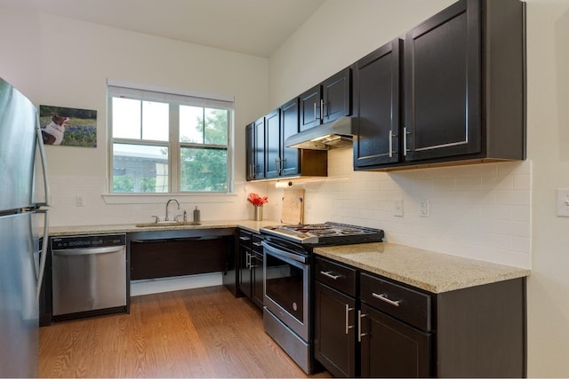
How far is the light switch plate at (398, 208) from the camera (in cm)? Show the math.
Endpoints: (398, 199), (398, 217)
Physical size ≈ 12.9 cm
Size in pixels = 217 - 199 = 18 px
Focal length ≈ 320 px
Distance from the camera = focal length × physical size / size in pixels = 320 × 12.9 / 18 = 229.3 cm
